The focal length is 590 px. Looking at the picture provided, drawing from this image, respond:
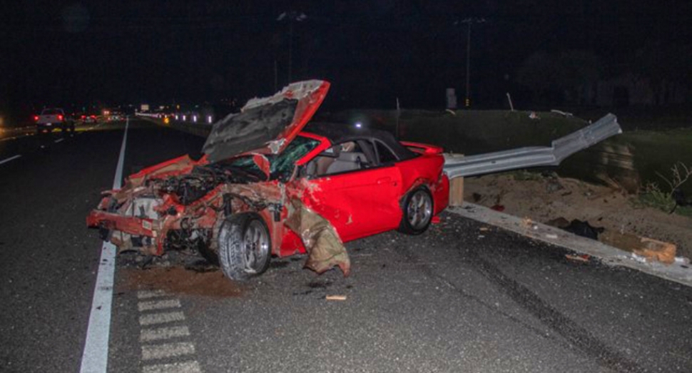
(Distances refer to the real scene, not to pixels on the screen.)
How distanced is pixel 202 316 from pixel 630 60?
7294cm

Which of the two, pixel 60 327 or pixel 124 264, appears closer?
pixel 60 327

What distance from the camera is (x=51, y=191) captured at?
37.8 feet

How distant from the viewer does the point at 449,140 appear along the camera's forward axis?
14531 mm

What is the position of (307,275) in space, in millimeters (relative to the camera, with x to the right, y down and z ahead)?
(-398, 912, 6016)

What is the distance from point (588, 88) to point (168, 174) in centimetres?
7217

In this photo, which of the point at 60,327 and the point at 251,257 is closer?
the point at 60,327

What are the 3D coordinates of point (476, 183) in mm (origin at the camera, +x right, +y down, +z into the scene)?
(2678, -58, 12031)

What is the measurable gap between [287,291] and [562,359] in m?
2.51

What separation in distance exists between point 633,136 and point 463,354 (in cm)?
628

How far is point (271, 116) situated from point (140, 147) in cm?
1791

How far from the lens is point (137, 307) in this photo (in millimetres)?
4996

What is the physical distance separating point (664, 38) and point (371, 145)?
237 ft

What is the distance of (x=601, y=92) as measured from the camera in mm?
68938

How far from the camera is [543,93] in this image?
243ft

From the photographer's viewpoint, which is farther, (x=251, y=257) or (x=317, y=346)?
(x=251, y=257)

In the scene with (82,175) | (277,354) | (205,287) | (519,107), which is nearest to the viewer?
(277,354)

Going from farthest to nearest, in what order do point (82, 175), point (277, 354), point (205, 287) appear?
point (82, 175) → point (205, 287) → point (277, 354)

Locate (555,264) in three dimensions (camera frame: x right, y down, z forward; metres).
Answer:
(2.30, 0.86, 6.46)

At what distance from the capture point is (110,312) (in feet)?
16.0

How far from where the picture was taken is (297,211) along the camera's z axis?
5.89 meters

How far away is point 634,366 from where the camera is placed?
13.1 ft

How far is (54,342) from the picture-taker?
4.25m
